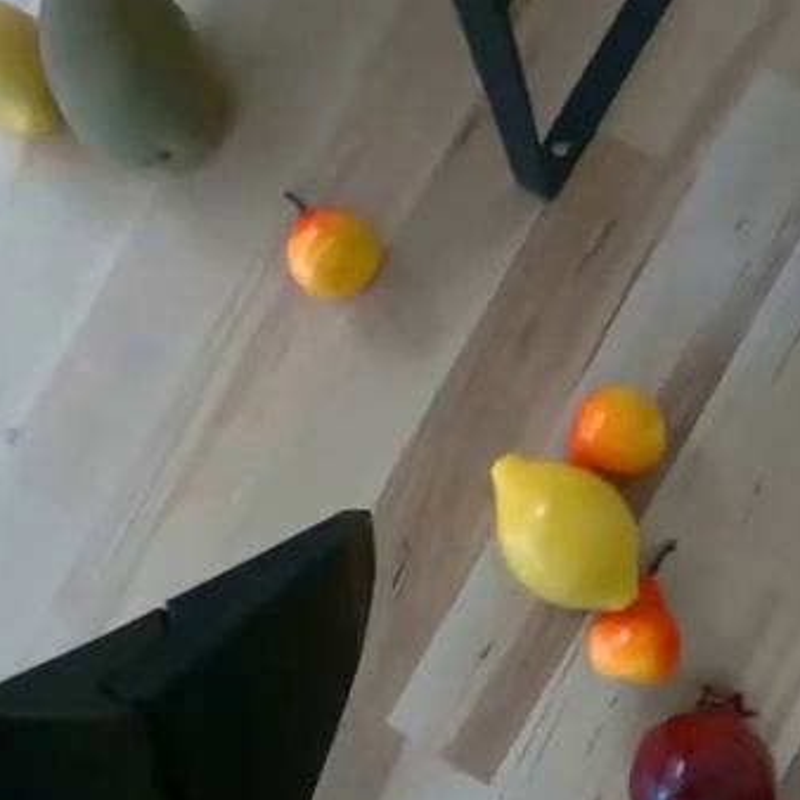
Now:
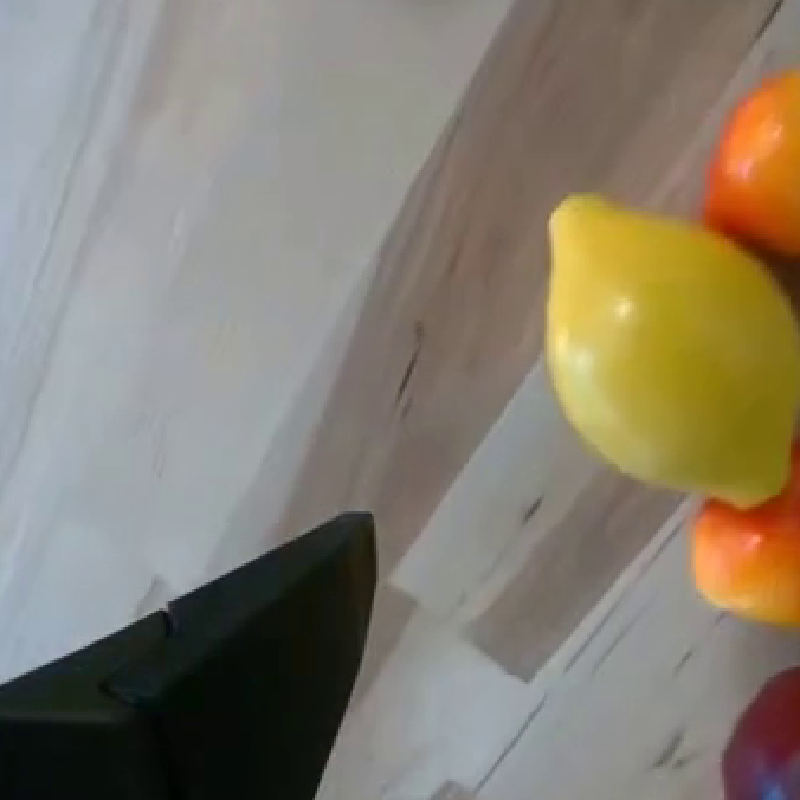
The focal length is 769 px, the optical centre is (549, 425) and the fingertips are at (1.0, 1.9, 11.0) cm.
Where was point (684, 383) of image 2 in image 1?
[578, 542]
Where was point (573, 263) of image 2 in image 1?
[509, 489]
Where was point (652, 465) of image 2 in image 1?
[563, 592]
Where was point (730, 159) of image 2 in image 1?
[581, 431]
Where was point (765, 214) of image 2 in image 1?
[602, 455]
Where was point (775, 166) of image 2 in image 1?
[604, 432]
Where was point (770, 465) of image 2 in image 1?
[628, 587]
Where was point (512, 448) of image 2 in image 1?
[469, 615]
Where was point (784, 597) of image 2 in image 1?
[647, 663]
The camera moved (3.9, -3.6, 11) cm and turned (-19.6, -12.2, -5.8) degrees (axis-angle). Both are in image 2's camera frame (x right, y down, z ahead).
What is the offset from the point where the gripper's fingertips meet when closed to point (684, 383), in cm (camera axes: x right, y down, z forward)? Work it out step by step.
In image 1: (578, 542)
Lens distortion: small
With the camera's turn undone = (578, 542) rotated by (19.6, 12.2, 5.8) degrees = (749, 286)
Disparity in y = 286 − 383 = -97 px
Pixels from centre = 286 − 425 = -139 px
Depth = (focal length × move down − pixels from centre × move ahead) / disparity = (769 × (-3.6) − (-139) × 11) / (-97) = (-2768.4 − (-1529)) / (-97) = -1239.4 / (-97) = 12.8 cm
Right of the camera = (x − centre x) × depth / focal length = (684 − 549) × 12.8 / 769 = 2.2 cm
Down from the camera = (y − centre y) × depth / focal length = (383 − 425) × 12.8 / 769 = -0.7 cm
From the fingertips = (right, down, depth) − fingertips = (2.2, -0.7, 12.8) − (1.0, 1.9, 11.0) = (1.2, -2.6, 1.8) cm
Would closing now pinch that exact spot? no
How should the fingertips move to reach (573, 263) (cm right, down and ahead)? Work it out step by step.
In image 1: (509, 489)
Lens distortion: small
With the camera's turn undone = (509, 489) rotated by (19.6, 12.2, 5.8) degrees = (684, 224)
Disparity in x = 684 − 573 = 111 px
Pixels from centre = 684 − 549 = 135 px
Depth = (focal length × move right − pixels from centre × move ahead) / disparity = (769 × 3.9 − 135 × 11) / 111 = (2999.1 − 1485) / 111 = 1514.1 / 111 = 13.6 cm
Right of the camera = (x − centre x) × depth / focal length = (573 − 549) × 13.6 / 769 = 0.4 cm
Down from the camera = (y − centre y) × depth / focal length = (263 − 425) × 13.6 / 769 = -2.9 cm
From the fingertips = (right, down, depth) − fingertips = (0.4, -2.9, 13.6) − (1.0, 1.9, 11.0) = (-0.6, -4.8, 2.6) cm
Would closing now pinch that exact spot? no
